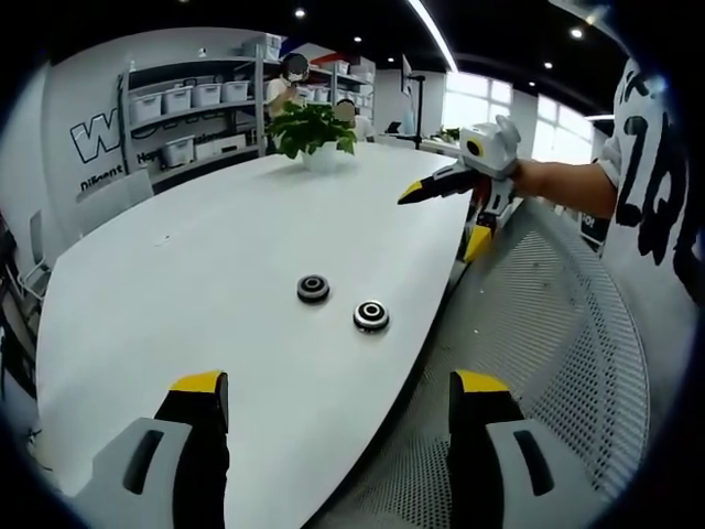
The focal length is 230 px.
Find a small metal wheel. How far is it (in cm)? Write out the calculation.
Location: (314, 289)
Endpoints: (297, 289), (329, 289)
Size in pixels = 329 − 297 = 32 px
Actual size ≈ 4.2 cm
Distance = focal length × actual size ÷ size in pixels = 230 × 4.2 ÷ 32 = 30.2 cm
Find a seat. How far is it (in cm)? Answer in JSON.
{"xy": [534, 319], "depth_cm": 16.4}
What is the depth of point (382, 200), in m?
0.632
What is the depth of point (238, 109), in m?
2.143
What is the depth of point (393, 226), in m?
0.499
